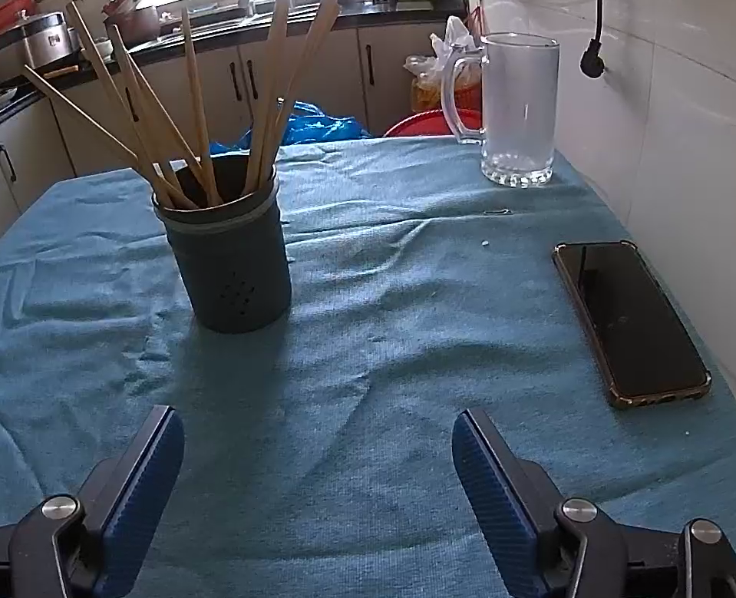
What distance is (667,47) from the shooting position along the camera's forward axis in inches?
16.10

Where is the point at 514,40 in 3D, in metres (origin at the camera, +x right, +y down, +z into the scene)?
(0.161, -0.269, 0.426)

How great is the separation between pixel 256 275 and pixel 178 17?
193.5cm

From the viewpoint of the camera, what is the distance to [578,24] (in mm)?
604

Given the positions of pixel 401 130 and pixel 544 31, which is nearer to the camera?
pixel 544 31

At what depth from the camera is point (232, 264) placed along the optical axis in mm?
283

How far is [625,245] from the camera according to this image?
13.97 inches

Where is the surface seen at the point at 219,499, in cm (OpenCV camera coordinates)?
(-7.5, 10.5, 22.1)

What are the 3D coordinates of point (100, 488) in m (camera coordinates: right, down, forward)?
(-0.051, 0.038, 0.075)

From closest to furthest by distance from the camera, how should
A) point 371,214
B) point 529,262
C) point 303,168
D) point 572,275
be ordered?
1. point 572,275
2. point 529,262
3. point 371,214
4. point 303,168

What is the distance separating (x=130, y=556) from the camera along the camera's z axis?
7.1 cm

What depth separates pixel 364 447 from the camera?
0.806ft

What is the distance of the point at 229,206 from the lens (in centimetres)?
25.8

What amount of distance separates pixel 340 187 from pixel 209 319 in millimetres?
226

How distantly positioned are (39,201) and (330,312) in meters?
0.497

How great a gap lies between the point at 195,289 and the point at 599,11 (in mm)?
624

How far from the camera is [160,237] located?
16.75 inches

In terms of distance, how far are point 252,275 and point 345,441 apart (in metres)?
0.121

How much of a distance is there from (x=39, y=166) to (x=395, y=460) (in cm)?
157.6

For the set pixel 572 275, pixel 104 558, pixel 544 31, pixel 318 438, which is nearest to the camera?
pixel 104 558

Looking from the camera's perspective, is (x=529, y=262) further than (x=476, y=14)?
No

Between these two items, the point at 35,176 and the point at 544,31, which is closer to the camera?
the point at 544,31

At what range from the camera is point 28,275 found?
0.391 meters
